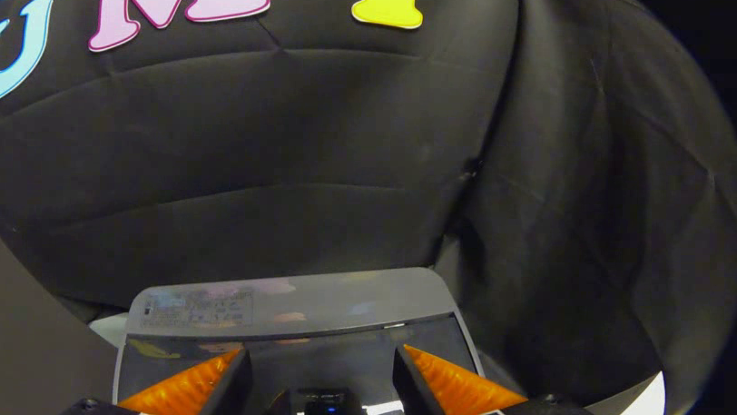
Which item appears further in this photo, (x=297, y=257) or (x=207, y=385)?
(x=297, y=257)

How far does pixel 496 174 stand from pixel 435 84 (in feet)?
1.003

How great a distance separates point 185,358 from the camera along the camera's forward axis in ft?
0.706

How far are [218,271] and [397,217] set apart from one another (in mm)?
531

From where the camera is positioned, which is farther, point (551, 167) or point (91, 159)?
point (551, 167)

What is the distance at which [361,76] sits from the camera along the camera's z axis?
1.824ft

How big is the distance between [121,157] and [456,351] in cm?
70.2

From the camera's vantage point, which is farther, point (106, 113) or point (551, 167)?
point (551, 167)

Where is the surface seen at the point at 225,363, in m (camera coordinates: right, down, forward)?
(-0.069, 0.089, 0.116)

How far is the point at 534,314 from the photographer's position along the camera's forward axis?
25.76 inches

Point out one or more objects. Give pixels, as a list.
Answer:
- washing machine (372, 290)

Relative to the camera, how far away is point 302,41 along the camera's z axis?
1.541ft

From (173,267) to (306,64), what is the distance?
2.202 ft

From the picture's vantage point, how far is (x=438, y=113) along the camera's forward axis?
0.664 metres

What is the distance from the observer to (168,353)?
8.41 inches

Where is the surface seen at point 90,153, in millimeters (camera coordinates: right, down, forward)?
(-569, -159, 409)

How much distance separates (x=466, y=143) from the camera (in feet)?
2.448

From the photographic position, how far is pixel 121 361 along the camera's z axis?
185 mm
